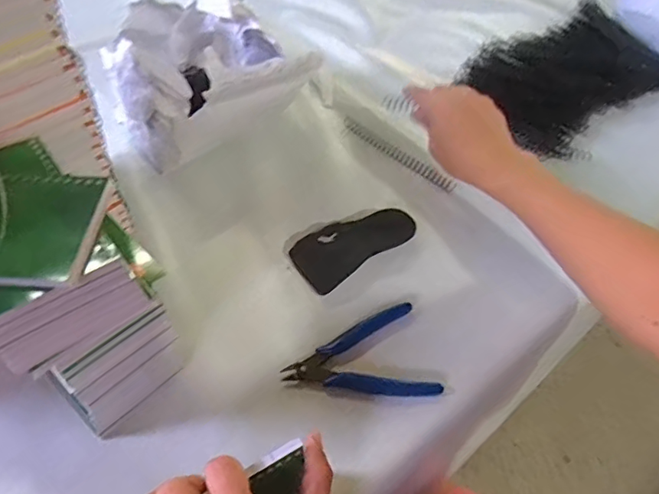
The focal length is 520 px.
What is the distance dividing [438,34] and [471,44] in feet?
0.166

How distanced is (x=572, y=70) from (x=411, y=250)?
315mm

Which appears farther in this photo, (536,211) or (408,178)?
(408,178)

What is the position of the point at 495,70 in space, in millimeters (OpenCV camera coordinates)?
(194, -204, 647)

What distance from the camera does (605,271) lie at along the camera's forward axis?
1.282 ft

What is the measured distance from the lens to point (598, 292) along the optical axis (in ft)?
1.303

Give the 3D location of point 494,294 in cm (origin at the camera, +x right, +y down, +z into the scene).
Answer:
(14.7, 4.4, 47.4)

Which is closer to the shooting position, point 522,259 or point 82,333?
point 82,333

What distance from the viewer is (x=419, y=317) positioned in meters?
0.462

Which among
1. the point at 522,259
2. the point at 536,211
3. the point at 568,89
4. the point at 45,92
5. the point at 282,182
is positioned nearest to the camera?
the point at 45,92

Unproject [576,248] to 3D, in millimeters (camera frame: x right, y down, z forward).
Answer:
(188, 3, 410)

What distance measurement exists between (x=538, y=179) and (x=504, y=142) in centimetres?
4.8

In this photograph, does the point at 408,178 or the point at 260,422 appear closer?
the point at 260,422

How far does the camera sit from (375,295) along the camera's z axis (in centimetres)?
47.0

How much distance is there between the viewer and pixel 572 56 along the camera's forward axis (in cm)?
64.1

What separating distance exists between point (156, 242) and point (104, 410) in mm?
187

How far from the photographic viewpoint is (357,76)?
0.662 meters

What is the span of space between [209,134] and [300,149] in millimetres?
110

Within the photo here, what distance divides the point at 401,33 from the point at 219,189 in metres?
0.374

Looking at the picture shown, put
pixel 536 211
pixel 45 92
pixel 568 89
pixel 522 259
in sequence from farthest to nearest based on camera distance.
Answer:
pixel 568 89 → pixel 522 259 → pixel 536 211 → pixel 45 92

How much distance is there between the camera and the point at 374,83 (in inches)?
25.66

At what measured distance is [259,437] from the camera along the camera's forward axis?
0.389 meters

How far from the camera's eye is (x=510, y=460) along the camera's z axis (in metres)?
1.152
